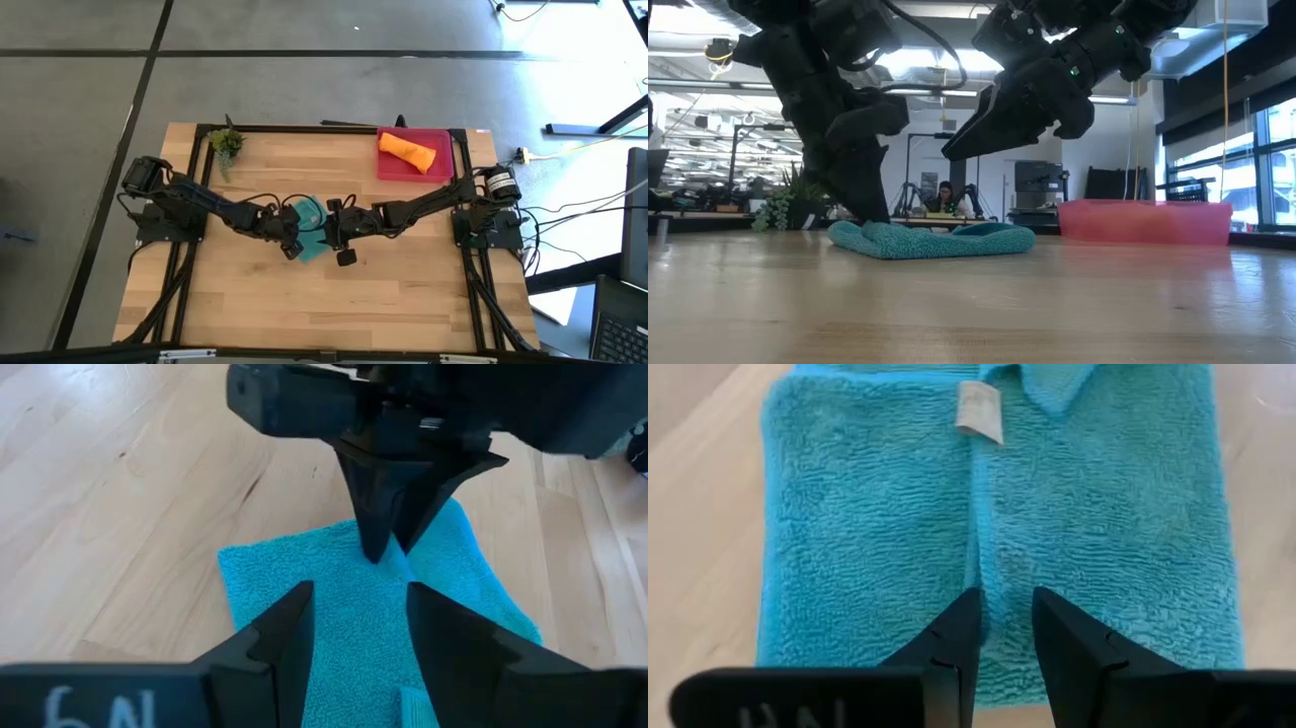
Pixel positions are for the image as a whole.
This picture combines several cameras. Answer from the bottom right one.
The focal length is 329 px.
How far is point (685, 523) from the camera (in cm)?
11.8
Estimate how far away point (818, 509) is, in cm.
11.9
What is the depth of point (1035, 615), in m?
0.096
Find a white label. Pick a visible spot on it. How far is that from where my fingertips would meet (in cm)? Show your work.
Where the fingertips would meet: pixel (1005, 607), depth ≈ 11.0 cm
White label: pixel (979, 411), depth ≈ 12.7 cm
Ahead = object depth − fingertip depth = 12.7 − 11.0 = 1.7 cm
Right of the fingertips ≈ -0.8 cm
Down from the fingertips ≈ -7.3 cm
Distance = √(ahead² + right² + down²) = √(1.7² + (-0.8)² + (-7.3)²) = 7.5 cm
